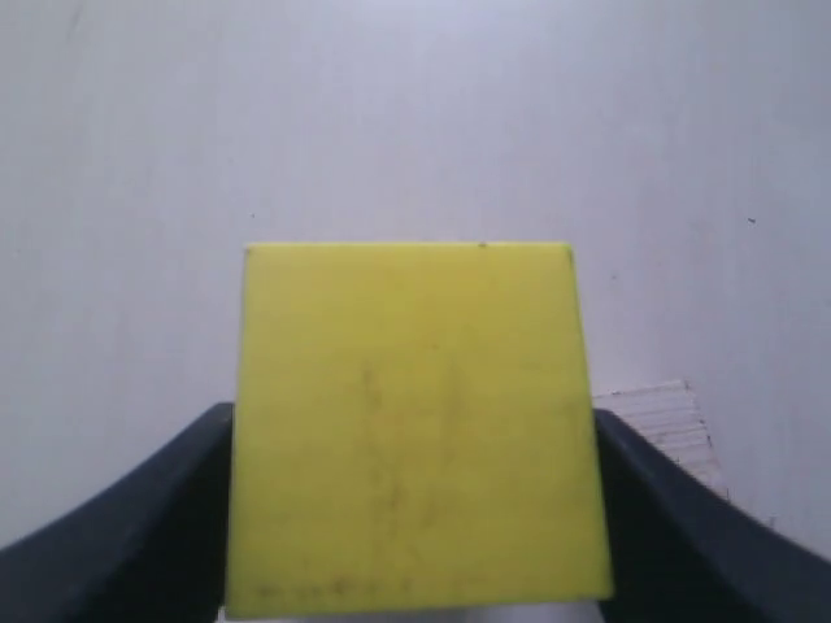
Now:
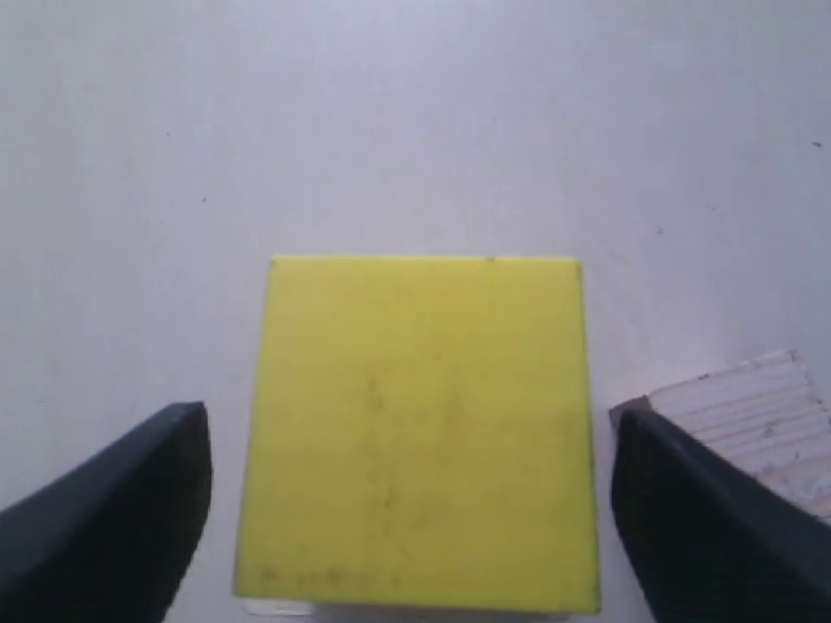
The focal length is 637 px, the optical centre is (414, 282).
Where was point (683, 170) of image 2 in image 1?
[638, 230]
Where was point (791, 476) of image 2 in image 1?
hidden
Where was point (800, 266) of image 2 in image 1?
[722, 317]
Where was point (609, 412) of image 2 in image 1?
hidden
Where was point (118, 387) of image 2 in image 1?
[171, 358]
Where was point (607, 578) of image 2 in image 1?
hidden
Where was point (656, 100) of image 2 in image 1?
[623, 170]
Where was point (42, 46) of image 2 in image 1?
[134, 79]
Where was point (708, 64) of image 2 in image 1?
[670, 144]
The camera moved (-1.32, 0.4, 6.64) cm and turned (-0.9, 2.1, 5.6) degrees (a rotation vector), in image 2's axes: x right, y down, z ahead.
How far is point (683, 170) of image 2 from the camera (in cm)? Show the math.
Same point in image 1: (638, 230)
Lens distortion: small
With the camera's turn undone = (638, 230) rotated by (0.9, -2.1, -5.6) degrees = (606, 200)
Parallax in x = 606 - 683 = -77 px
Pixels from centre = 606 - 414 = 192 px
Depth = (focal length * move right - pixels from centre * move ahead) / parallax = (637 * (-1.32) - 192 * 6.64) / (-77) = (-840.84 - 1274.88) / (-77) = -2115.72 / (-77) = 27.5 cm
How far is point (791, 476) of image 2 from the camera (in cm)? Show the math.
Same point in image 1: hidden, so can't triangulate
Estimated depth ~ 19.1 cm
